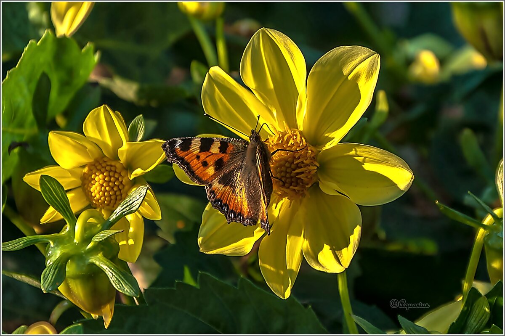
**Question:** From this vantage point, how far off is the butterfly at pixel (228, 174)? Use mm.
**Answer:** 230 mm

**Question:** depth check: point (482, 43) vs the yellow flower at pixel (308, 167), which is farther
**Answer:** point (482, 43)

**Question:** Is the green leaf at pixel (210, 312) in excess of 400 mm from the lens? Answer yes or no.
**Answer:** no

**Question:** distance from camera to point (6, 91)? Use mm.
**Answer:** 248 mm

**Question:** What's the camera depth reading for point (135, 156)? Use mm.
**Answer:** 227 mm

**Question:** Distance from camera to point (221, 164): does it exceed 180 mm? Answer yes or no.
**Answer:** yes

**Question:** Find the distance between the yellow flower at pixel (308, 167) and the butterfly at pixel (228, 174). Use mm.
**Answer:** 22 mm

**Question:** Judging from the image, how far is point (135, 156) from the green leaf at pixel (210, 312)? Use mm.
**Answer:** 50 mm

